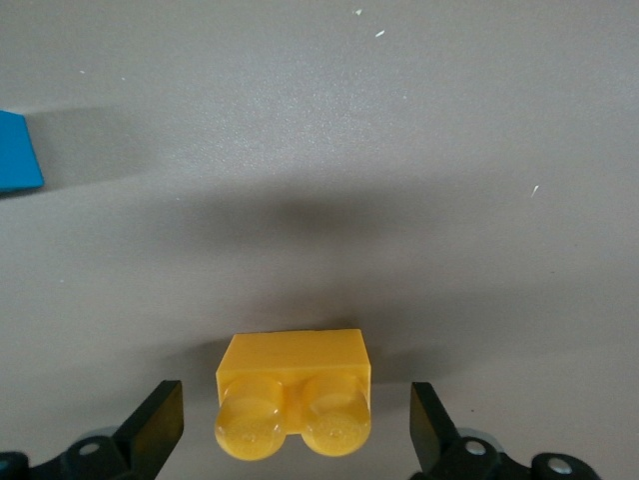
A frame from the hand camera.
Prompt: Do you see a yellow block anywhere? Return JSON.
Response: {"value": true}

